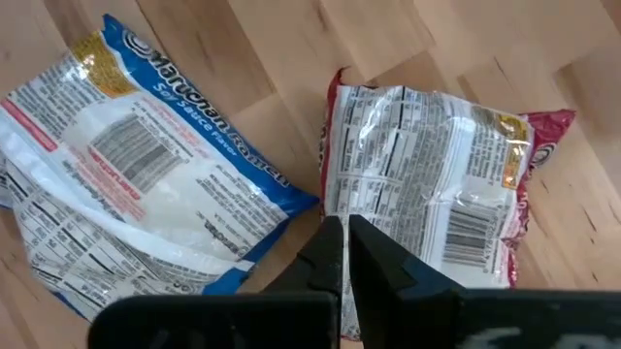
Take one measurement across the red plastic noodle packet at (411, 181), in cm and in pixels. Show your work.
Real span ~ 9.0 cm
Opposite edges: (320, 167), (527, 200)
Span in the image = sqrt((527 - 320)**2 + (200 - 167)**2) = 210 px
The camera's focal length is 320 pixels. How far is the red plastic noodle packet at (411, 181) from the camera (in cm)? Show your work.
Depth = focal length * real span / span in the image = 320 * 9.0 / 210 = 13.7 cm
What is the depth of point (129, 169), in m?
0.13
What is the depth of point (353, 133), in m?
0.13
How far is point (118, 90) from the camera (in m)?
0.14
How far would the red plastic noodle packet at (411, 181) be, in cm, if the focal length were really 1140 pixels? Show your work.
Depth = focal length * real span / span in the image = 1140 * 9.0 / 210 = 48.9 cm
